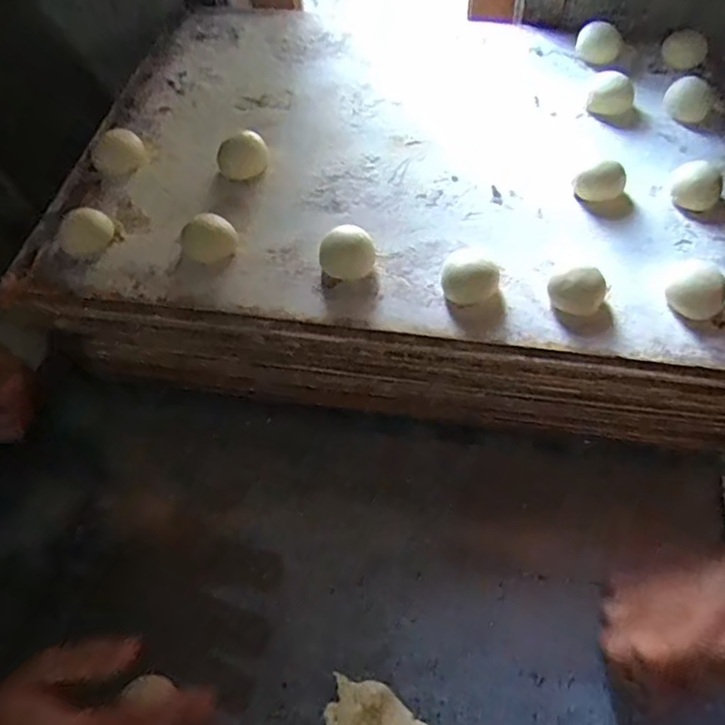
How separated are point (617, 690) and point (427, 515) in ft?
0.600

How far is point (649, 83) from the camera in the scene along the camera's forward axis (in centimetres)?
56.7

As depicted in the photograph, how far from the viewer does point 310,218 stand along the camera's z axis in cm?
52.2

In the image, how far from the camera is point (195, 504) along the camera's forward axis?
0.516 meters

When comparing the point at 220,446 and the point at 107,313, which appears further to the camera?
the point at 220,446

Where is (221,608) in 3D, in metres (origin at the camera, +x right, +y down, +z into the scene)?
(-0.107, 0.189, 0.469)

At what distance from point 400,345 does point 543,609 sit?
8.98 inches

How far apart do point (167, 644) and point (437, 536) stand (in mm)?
218

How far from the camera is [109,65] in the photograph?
0.830 metres

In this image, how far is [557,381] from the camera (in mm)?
445

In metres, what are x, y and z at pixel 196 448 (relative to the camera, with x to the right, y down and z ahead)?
(-0.148, 0.077, 0.552)

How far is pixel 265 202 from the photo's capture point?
1.761ft

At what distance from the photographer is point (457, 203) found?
20.11 inches

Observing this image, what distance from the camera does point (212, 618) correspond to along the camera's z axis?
1.531 feet

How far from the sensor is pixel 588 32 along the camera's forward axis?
0.604 metres

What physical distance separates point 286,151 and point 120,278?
19.4cm

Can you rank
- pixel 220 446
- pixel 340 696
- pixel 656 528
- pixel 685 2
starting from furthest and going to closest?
pixel 685 2
pixel 220 446
pixel 656 528
pixel 340 696

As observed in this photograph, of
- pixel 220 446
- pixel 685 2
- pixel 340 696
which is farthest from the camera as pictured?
pixel 685 2

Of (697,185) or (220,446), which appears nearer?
(697,185)

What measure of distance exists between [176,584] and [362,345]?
239 millimetres

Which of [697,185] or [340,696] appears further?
[697,185]

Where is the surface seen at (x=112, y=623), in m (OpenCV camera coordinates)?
(-0.189, 0.200, 0.472)

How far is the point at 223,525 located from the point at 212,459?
0.216ft
